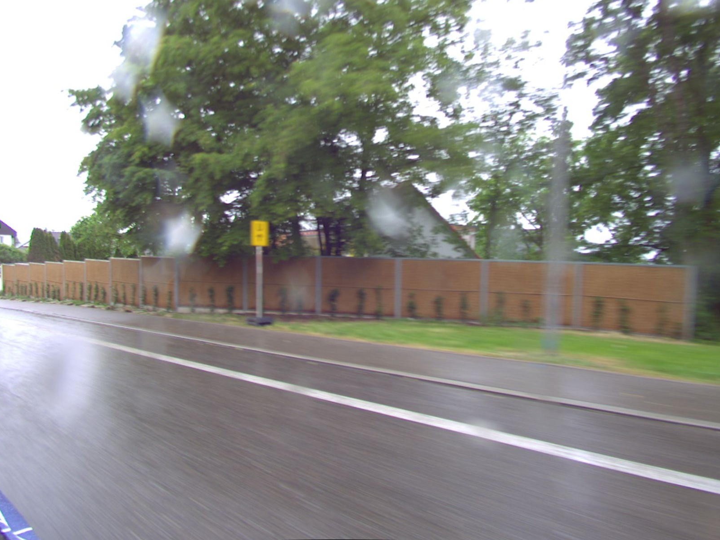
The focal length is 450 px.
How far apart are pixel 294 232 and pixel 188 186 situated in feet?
14.0

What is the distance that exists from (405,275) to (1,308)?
18.6 metres

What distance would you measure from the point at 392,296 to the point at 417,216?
1123 centimetres

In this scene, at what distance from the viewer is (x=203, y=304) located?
14.8 m

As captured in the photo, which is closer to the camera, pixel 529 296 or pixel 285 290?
pixel 529 296

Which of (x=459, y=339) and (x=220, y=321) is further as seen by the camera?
(x=220, y=321)

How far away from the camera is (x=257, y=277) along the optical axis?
47.4ft

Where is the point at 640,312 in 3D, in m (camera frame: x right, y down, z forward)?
(7.29, 1.07, 12.02)

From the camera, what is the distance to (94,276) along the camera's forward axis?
19.0 m

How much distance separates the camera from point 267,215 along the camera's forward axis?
11979mm

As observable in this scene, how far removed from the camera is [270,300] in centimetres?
1439

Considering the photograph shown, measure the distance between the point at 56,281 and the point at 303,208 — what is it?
16.6m

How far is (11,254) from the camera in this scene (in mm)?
40118

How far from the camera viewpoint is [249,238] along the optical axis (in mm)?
12992

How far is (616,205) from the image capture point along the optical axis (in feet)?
62.4

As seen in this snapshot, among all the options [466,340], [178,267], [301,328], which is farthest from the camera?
[178,267]

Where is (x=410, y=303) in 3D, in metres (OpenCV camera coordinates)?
(1.51, 0.99, 13.56)

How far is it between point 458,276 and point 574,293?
317 cm

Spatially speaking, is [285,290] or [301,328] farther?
[285,290]

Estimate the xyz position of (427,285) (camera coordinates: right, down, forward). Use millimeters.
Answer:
(1994, 441, 13466)

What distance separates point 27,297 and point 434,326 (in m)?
23.7

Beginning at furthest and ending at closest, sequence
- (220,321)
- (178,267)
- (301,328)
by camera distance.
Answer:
(178,267) → (220,321) → (301,328)

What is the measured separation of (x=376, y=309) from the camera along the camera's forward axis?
13.8 m
